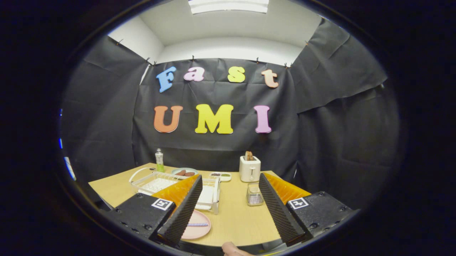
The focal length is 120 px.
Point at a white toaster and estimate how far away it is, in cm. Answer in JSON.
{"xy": [249, 169], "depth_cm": 67.8}
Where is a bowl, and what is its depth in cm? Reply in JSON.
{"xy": [184, 172], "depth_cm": 75.9}
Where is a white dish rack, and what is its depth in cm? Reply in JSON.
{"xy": [160, 183], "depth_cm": 49.4}
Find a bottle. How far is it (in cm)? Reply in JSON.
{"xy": [159, 160], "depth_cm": 70.5}
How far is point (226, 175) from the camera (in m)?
0.78
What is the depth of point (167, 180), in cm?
55.9
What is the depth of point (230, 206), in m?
0.39
